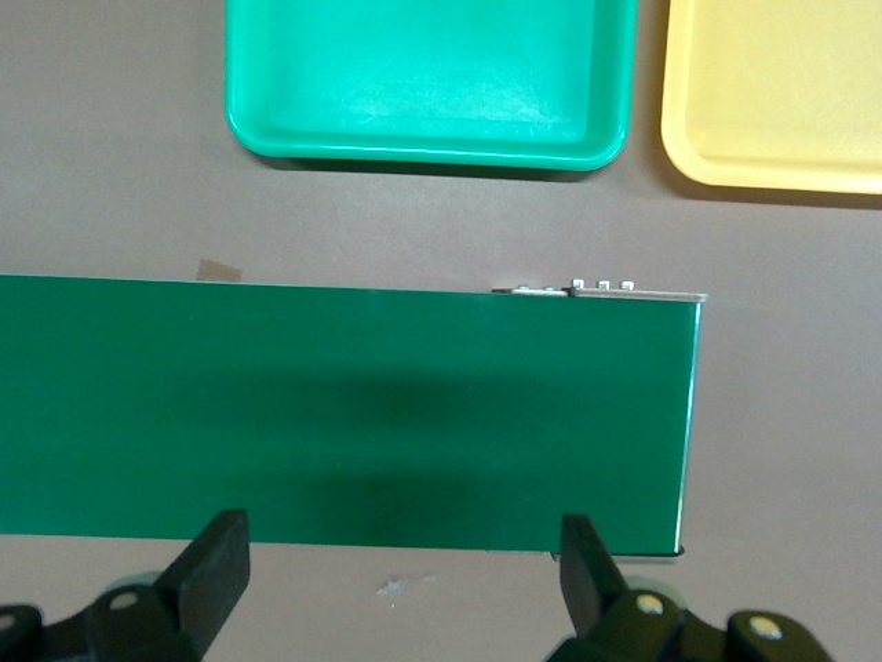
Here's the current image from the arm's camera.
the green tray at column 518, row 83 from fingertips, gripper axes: right by 6 centimeters, then up by 20 centimeters, then forward by 21 centimeters
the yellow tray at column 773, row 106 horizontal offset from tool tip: right by 23 centimeters
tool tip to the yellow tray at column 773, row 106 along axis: 21 centimeters
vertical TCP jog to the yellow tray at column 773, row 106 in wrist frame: up by 19 centimeters
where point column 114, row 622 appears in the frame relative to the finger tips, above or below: below
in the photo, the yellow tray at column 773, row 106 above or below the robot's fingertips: above
